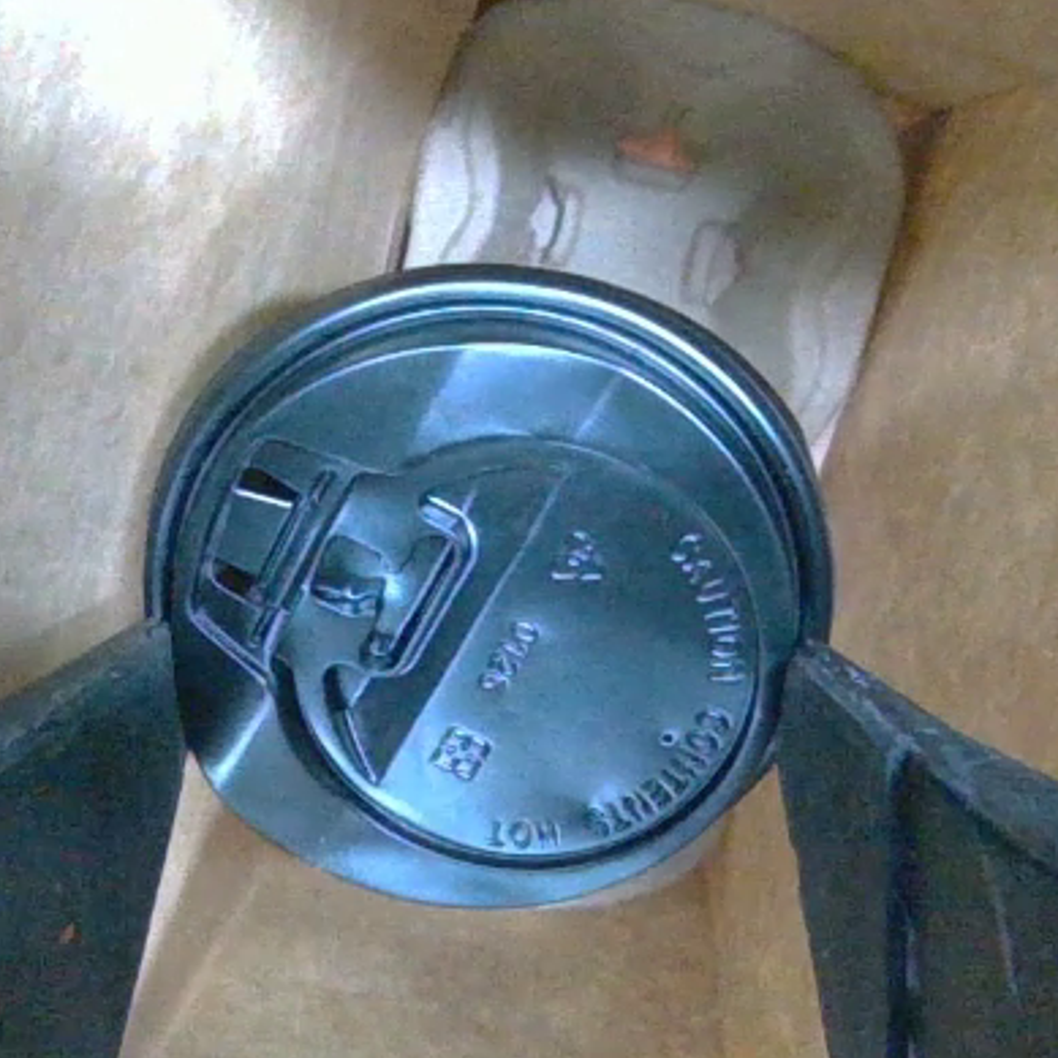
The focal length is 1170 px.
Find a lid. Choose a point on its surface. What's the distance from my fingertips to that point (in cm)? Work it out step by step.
Where the fingertips would meet: pixel (480, 654), depth ≈ 14.9 cm
Lid: pixel (485, 548), depth ≈ 14.0 cm
Forward = object depth - fingertip depth = 14.0 - 14.9 = -0.9 cm
Right of the fingertips ≈ 0.1 cm
Down from the fingertips ≈ -1.4 cm
Distance = √(forward² + right² + down²) = √((-0.9)² + 0.1² + (-1.4)²) = 1.7 cm
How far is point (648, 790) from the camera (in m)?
0.146
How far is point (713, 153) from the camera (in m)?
0.232
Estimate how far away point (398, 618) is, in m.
0.141
